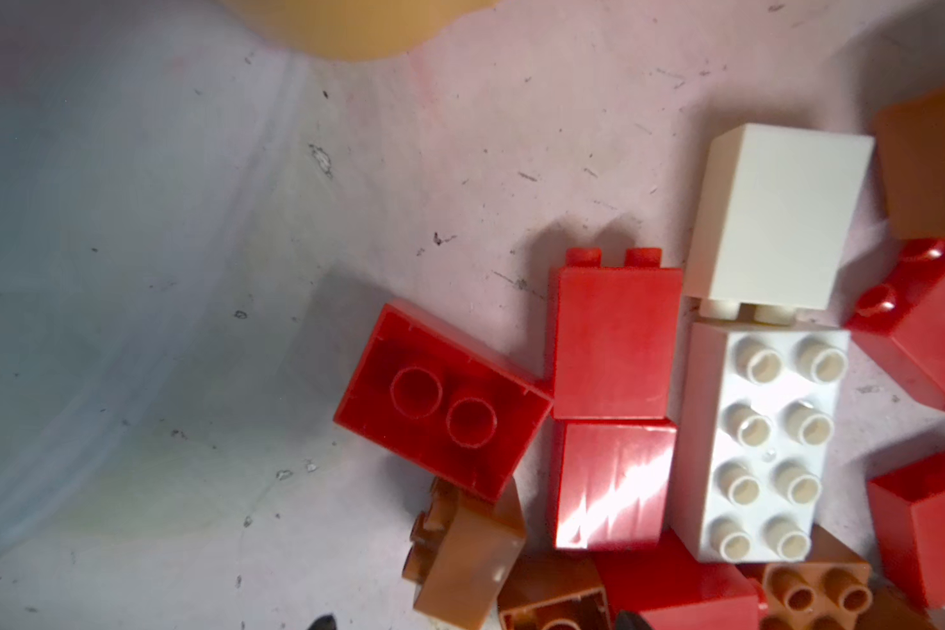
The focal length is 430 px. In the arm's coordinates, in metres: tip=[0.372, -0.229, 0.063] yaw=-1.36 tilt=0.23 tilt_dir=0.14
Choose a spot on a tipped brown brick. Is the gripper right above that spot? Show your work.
Tipped brown brick: pixel (465, 563)
Where the gripper would land: (475, 558)
Gap right in the image ≈ -0.002 m
Gap up in the image ≈ -0.002 m
Image right, in the arm's axes = (cos(yaw), sin(yaw)) = (cos(-1.36), sin(-1.36)) = (0.209, -0.978)
Image up, in the arm's axes = (-sin(yaw), cos(yaw)) = (0.978, 0.209)
Move = gap right · image right + gap up · image up = -0.002 · (0.209, -0.978) + (-0.002) · (0.978, 0.209) = (-0.002, 0.002) m
New position = tip + move = (0.372, -0.229) + (-0.002, 0.002) = (0.370, -0.227) m
Distance to move = √((-0.002)² + 0.002²) = 0.003 m
Lined up (within 0.02 m)? 0.003 < 0.02, so yes
